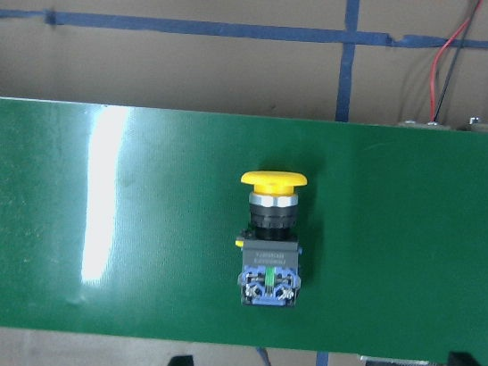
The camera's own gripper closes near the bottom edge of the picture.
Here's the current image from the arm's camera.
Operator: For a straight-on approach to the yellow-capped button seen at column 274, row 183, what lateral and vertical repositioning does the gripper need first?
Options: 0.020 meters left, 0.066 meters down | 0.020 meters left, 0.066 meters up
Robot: 0.020 meters left, 0.066 meters up
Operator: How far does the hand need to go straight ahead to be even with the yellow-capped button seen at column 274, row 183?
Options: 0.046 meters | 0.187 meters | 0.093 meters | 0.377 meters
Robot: 0.093 meters
